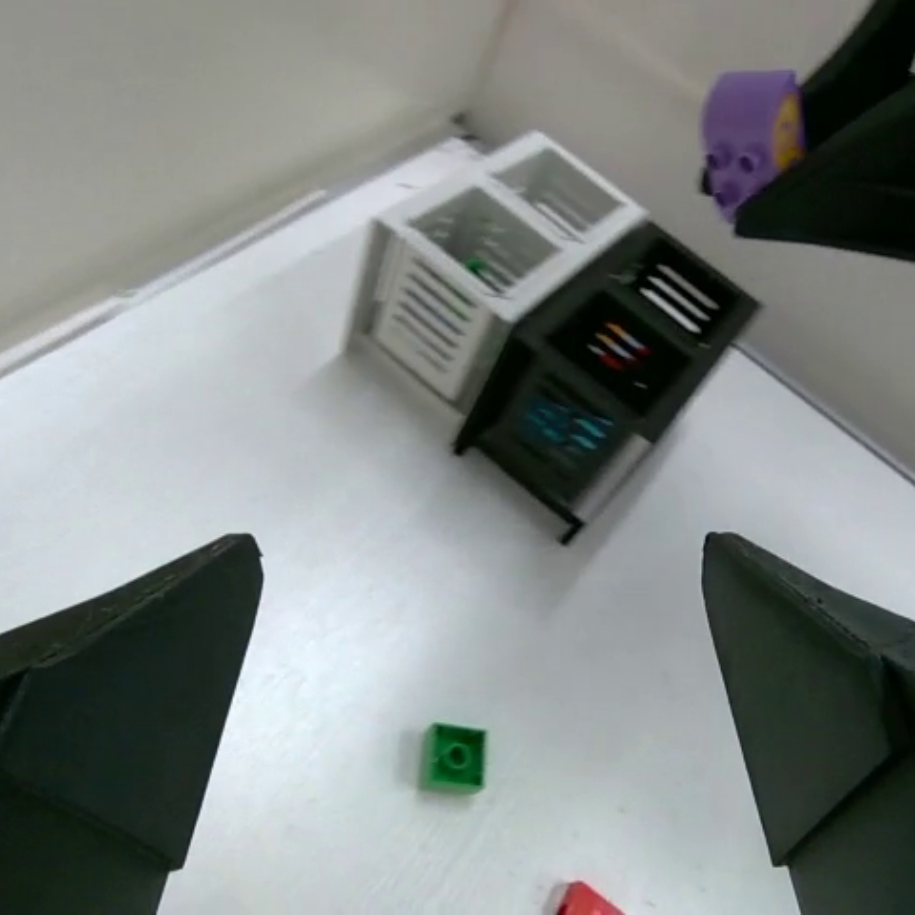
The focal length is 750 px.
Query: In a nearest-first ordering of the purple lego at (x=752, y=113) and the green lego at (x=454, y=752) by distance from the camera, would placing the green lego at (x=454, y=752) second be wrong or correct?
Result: correct
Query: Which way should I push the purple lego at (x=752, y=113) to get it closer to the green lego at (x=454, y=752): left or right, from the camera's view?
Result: left
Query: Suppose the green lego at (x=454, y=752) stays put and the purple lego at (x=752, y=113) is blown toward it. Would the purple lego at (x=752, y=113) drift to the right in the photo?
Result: no
